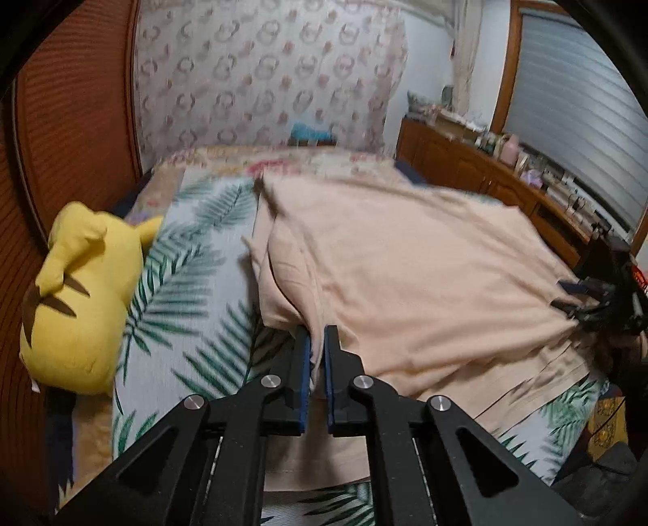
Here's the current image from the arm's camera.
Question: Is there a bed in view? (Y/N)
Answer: Y.

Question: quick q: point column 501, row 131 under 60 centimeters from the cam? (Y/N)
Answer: N.

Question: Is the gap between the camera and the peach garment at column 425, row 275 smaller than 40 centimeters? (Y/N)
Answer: Y.

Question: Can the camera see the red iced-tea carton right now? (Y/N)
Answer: N.

